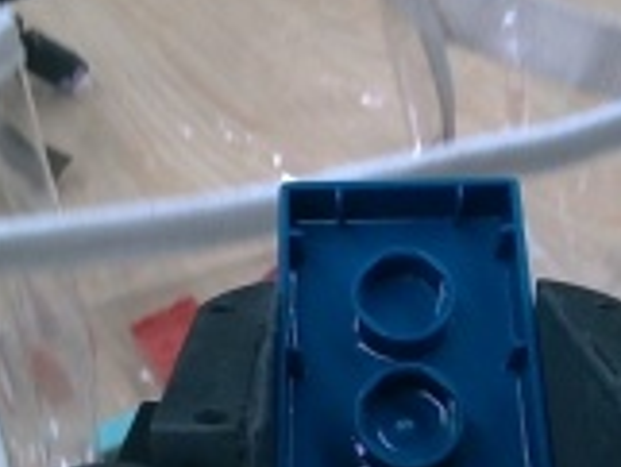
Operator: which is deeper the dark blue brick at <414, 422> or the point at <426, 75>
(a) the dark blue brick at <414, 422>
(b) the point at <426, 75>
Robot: b
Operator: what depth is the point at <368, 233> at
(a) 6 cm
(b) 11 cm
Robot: b
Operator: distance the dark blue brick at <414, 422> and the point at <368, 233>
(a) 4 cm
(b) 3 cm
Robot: b
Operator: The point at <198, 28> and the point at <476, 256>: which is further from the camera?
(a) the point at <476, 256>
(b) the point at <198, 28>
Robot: b
